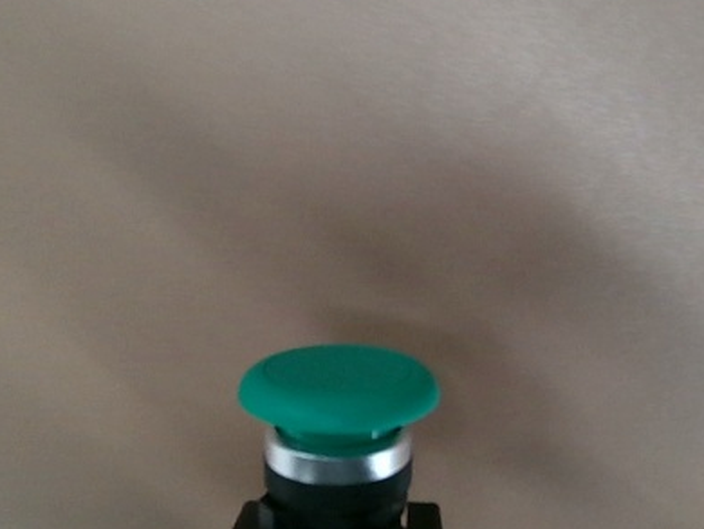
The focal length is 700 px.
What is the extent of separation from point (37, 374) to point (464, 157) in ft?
0.512

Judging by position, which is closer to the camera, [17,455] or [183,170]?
[183,170]

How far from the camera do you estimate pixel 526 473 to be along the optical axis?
21.2 cm

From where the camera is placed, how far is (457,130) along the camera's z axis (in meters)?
0.199

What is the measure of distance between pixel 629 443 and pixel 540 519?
0.037m

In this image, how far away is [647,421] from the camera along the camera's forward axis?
203mm

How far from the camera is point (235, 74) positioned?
8.15 inches

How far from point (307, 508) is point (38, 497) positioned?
0.503 ft

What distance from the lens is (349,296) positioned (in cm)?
21.2

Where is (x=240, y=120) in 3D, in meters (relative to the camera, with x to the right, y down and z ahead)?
(-0.032, -0.042, 0.209)

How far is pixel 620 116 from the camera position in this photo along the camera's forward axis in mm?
191

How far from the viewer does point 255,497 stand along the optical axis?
0.751 feet

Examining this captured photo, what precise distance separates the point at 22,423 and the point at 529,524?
0.563 ft

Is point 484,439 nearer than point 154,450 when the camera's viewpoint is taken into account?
Yes

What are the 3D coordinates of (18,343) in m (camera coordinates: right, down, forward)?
(-0.109, 0.026, 0.234)

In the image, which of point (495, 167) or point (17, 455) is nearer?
point (495, 167)

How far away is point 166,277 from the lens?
22.1 cm

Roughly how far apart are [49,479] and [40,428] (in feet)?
0.061

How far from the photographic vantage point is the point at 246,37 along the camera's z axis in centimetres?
20.5

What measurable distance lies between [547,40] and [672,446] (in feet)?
0.409

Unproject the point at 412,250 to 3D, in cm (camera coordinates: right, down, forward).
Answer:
(1.8, -0.4, 20.6)

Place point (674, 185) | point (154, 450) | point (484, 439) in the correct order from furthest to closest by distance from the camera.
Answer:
point (154, 450)
point (484, 439)
point (674, 185)

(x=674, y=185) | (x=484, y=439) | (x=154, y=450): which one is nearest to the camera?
(x=674, y=185)
